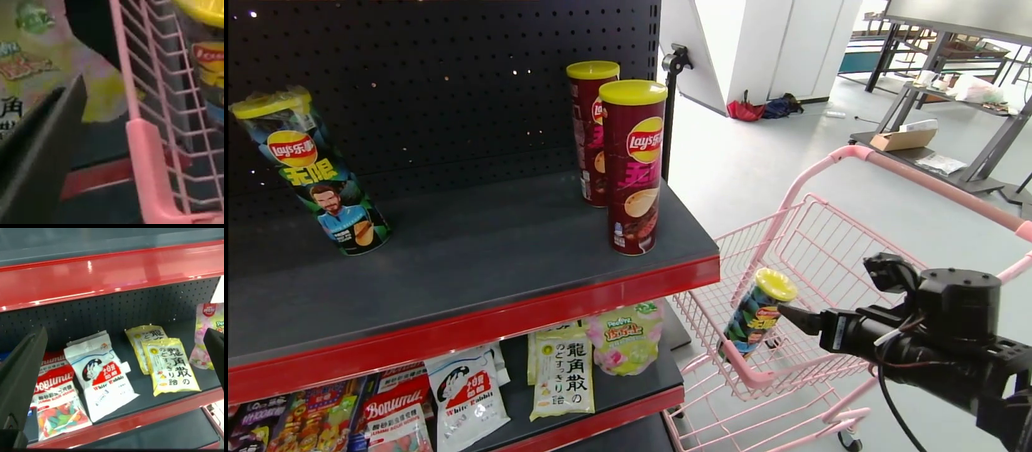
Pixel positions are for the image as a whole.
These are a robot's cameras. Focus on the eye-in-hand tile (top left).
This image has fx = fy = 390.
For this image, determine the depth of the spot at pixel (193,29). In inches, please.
I'd say 6.8 in.

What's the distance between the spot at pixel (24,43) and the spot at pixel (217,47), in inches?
approx 10.2 in

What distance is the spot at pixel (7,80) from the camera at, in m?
I'd estimate 0.473 m.

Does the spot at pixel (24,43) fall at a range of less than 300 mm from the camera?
No

